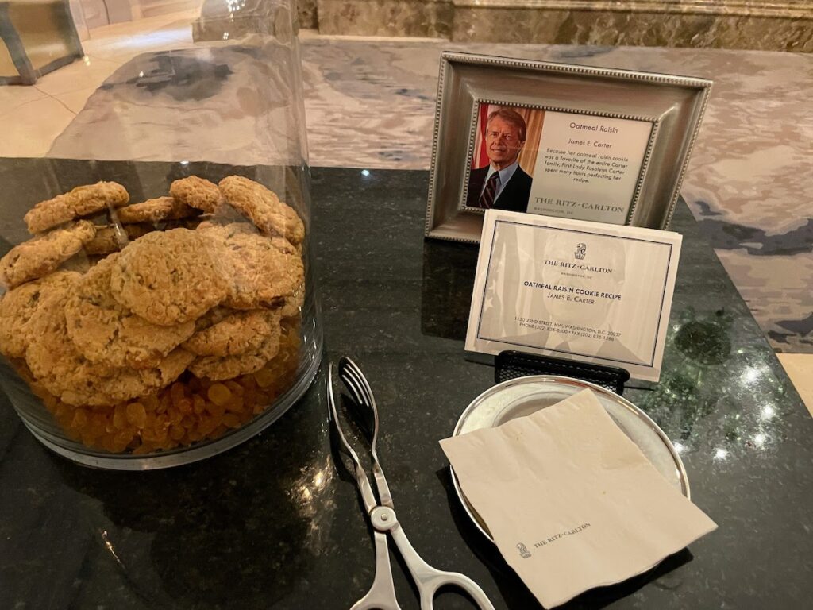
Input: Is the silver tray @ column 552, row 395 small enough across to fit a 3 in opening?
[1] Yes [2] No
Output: 2
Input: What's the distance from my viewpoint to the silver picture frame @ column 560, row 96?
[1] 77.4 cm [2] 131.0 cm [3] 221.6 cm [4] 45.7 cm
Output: 1
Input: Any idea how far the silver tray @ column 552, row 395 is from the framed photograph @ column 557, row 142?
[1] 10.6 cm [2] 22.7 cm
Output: 2
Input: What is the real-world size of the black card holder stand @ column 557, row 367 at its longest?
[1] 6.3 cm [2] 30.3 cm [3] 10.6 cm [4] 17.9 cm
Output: 3
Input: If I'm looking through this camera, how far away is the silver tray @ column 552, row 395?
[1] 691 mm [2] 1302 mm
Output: 1
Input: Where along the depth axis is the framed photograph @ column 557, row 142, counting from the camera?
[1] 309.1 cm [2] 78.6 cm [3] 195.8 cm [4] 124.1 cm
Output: 2
